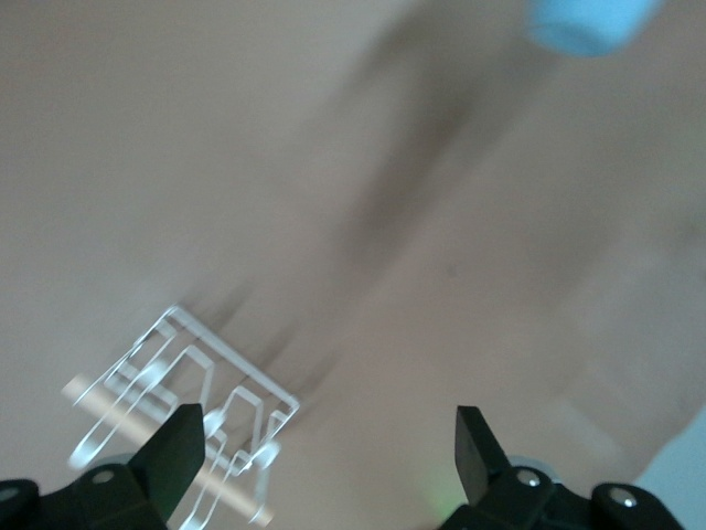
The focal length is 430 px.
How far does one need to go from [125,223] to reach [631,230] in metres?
0.756

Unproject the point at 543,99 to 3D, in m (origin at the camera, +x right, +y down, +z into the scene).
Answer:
(0.278, -0.253, 0.632)

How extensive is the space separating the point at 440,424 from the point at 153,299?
0.462 meters

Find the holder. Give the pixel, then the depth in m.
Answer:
(154, 372), 0.588 m

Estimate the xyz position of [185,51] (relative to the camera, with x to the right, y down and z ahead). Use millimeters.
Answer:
(-222, -284, 551)

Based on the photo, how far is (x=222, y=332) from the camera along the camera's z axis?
59.8cm

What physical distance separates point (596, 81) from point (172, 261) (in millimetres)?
674

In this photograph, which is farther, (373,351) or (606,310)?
(606,310)

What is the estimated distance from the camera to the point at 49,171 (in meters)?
0.542

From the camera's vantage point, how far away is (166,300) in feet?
1.908

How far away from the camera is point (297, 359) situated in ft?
2.030

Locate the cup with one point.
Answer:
(584, 21)

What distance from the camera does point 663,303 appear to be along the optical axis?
27.71 inches

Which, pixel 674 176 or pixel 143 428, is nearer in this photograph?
pixel 143 428

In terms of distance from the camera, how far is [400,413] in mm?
653

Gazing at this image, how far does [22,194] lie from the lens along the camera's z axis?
54.0 centimetres

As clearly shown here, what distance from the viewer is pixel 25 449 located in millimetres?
575

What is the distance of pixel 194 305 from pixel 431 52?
1.590ft

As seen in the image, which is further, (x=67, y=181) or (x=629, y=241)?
(x=629, y=241)
